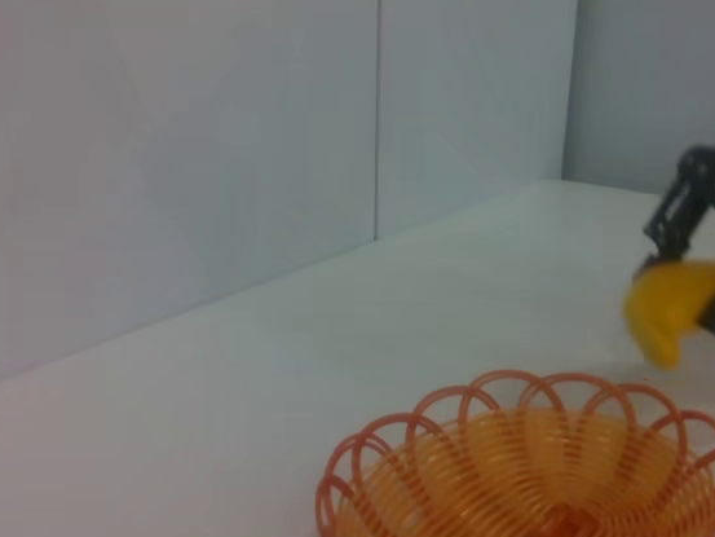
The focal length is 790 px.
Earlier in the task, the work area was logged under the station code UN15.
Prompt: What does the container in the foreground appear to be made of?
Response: Woven plastic or wicker-like strands

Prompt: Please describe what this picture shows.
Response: An orange woven basket with a looped rim sits on a white surface bordered by pale panels, while a blurry yellow object and part of a dark mechanism appear at the right.

Prompt: What's the camera depth reading for the pale wall at [263, 114], in centimeters?
Response: 53.8 centimetres

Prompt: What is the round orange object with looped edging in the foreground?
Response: It is a woven basket.

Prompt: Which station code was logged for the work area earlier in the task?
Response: UN15

